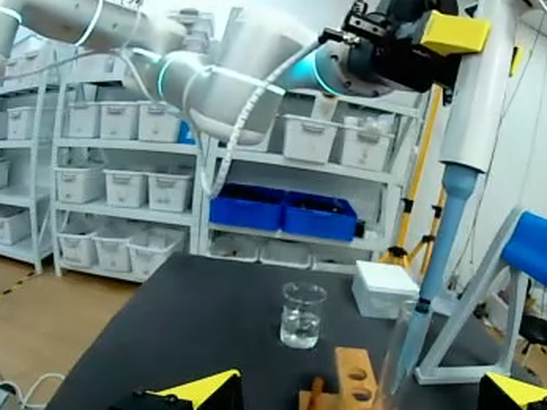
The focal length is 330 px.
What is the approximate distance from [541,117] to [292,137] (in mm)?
2240

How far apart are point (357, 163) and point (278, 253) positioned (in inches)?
31.53

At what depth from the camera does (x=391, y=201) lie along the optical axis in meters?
2.27

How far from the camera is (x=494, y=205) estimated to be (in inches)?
91.83

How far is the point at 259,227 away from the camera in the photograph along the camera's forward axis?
74.63 inches

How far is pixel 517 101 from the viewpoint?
2.16 meters

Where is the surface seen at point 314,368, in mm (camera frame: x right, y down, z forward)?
(48, 221, 413)

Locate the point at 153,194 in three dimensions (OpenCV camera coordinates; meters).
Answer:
(-0.768, -0.087, 2.031)

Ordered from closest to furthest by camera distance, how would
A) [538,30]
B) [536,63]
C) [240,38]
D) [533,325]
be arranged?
[240,38] → [533,325] → [538,30] → [536,63]

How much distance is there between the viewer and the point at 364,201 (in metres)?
2.41

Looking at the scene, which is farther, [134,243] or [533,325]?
[134,243]

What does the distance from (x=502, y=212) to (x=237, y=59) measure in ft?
9.11

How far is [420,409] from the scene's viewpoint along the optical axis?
32.7 cm

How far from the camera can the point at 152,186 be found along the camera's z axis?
6.595ft

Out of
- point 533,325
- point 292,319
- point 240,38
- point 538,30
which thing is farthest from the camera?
point 538,30

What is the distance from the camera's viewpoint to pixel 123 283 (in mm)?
2178

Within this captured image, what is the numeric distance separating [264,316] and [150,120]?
1635 millimetres

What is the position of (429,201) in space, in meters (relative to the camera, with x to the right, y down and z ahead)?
(1.162, -0.053, 2.317)

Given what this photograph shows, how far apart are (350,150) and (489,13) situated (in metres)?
1.73

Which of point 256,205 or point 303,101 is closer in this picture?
point 256,205

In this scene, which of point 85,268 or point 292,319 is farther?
point 85,268

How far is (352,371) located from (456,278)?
2651 mm

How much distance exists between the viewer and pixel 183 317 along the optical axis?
514 millimetres
